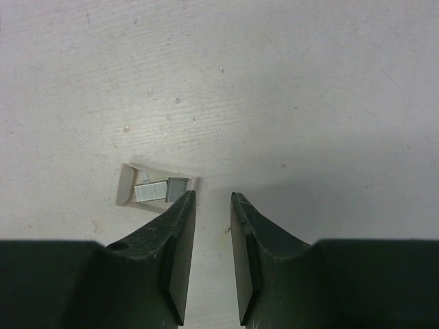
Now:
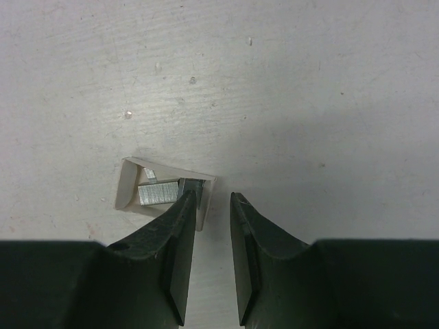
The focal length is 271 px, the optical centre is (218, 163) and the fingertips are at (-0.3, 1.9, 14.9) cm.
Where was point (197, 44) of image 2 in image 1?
[180, 72]
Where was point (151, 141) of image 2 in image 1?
[145, 150]
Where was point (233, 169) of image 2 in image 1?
[212, 171]
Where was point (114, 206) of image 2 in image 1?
[115, 204]
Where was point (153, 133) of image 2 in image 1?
[146, 143]
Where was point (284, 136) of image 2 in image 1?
[252, 143]
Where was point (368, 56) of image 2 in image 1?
[314, 78]
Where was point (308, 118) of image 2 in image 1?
[270, 128]
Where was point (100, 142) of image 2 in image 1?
[104, 151]
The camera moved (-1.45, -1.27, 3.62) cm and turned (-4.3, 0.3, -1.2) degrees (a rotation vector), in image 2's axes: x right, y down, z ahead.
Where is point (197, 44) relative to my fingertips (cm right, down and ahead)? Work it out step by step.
Same point in image 1: (180, 72)
Lens distortion: small
With the camera's turn undone = (180, 72) rotated by (4.3, -0.3, 1.2) degrees = (180, 48)
Disparity in x = 180 - 197 = -17 px
Pixels from centre = 180 - 218 = -38 px
Depth = (focal length · move right - pixels from centre · move ahead) / disparity = (271 · (-1.45) - (-38) · 3.62) / (-17) = (-392.95 - (-137.56)) / (-17) = -255.39 / (-17) = 15.0 cm
Right of the camera = (x - centre x) · depth / focal length = (197 - 218) · 15.0 / 271 = -1.2 cm
Down from the camera = (y - centre y) · depth / focal length = (44 - 163) · 15.0 / 271 = -6.6 cm
Offset = (right, down, depth) - fingertips = (-1.2, -6.6, 15.0) - (-0.3, 1.9, 14.9) = (-0.9, -8.5, 0.1) cm
Between the fingers? no
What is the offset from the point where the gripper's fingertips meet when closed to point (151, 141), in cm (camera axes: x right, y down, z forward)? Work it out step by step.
Same point in image 1: (145, 150)
Lens distortion: small
With the camera's turn undone = (145, 150) rotated by (4.3, -0.3, 1.2) degrees = (143, 128)
Disparity in y = 128 - 141 = -13 px
Pixels from centre = 128 - 163 = -35 px
Depth = (focal length · move down - pixels from centre · move ahead) / disparity = (271 · (-1.27) - (-35) · 3.62) / (-13) = (-344.17 - (-126.7)) / (-13) = -217.47 / (-13) = 16.7 cm
Right of the camera = (x - centre x) · depth / focal length = (151 - 218) · 16.7 / 271 = -4.1 cm
Down from the camera = (y - centre y) · depth / focal length = (141 - 163) · 16.7 / 271 = -1.4 cm
Offset = (right, down, depth) - fingertips = (-4.1, -1.4, 16.7) - (-0.3, 1.9, 14.9) = (-3.8, -3.3, 1.8) cm
Between the fingers? no
